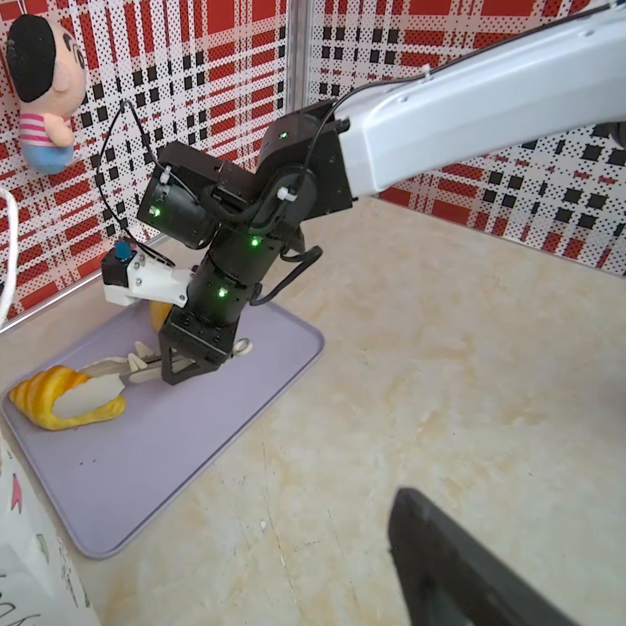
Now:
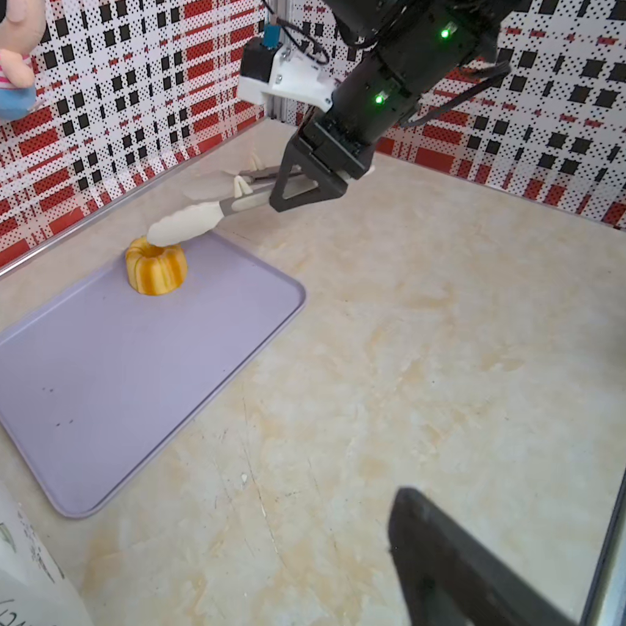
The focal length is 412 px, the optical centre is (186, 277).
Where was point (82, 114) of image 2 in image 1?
[113, 167]
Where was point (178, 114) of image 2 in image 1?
hidden
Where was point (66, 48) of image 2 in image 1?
[101, 109]
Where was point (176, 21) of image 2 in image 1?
[201, 83]
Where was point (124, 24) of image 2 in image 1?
[154, 88]
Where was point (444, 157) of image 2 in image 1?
[461, 210]
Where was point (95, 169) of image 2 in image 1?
[122, 217]
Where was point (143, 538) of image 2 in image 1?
[162, 582]
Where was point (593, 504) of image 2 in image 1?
[624, 568]
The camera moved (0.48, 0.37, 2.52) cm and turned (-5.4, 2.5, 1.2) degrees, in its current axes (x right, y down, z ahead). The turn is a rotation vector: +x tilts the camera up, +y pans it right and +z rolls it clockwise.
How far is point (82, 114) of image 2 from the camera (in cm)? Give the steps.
Same point in image 1: (113, 167)
Lens distortion: small, but non-square pixels can throw off triangulation
Depth ≈ 69.4 cm
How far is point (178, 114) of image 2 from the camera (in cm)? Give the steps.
Same point in image 1: hidden, so can't triangulate
Depth ≈ 83.7 cm
